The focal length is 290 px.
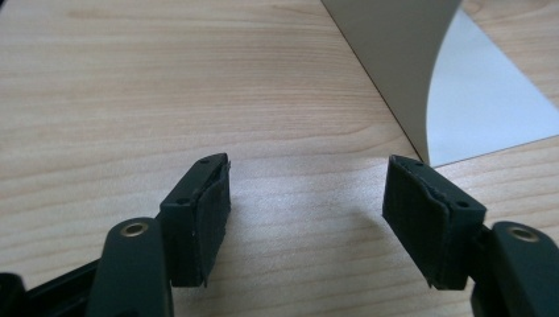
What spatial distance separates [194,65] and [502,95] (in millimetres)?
161

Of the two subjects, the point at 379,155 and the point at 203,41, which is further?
the point at 203,41

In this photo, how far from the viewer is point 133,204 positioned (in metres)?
0.108

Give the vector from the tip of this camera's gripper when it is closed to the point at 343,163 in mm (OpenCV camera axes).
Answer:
(18, -6, 9)

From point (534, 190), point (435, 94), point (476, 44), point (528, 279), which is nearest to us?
point (528, 279)

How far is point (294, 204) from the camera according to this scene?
0.112 metres

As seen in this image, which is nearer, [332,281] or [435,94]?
[332,281]

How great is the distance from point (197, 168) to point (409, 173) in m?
0.061

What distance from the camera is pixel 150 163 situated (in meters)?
0.117

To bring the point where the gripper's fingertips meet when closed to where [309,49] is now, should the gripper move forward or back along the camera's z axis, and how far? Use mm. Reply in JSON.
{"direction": "forward", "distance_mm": 44}

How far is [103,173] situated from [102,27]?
9.4cm

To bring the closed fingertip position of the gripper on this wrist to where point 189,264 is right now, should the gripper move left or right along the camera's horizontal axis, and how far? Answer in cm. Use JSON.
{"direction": "left", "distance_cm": 3.1}

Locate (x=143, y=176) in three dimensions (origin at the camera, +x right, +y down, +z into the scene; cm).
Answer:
(-5.5, 0.7, 11.4)

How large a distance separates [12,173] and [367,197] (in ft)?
0.460

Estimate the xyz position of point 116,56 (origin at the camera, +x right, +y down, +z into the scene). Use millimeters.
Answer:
(-84, -53, 146)

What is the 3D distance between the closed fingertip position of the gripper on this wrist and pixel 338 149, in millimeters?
23

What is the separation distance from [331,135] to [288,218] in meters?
0.044

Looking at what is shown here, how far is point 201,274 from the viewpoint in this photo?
0.069 meters

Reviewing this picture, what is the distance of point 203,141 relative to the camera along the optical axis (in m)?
0.124

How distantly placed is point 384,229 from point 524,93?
0.116 metres

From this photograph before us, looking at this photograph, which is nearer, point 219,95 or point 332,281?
point 332,281

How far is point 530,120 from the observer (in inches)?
5.54

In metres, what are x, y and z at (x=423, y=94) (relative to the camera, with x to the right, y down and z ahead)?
(0.057, -0.026, 0.114)

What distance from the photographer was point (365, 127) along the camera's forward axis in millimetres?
133

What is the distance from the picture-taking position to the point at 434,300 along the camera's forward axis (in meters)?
0.097

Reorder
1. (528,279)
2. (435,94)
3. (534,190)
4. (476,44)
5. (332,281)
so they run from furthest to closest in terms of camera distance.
(476,44) → (435,94) → (534,190) → (332,281) → (528,279)

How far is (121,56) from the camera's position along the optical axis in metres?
0.147
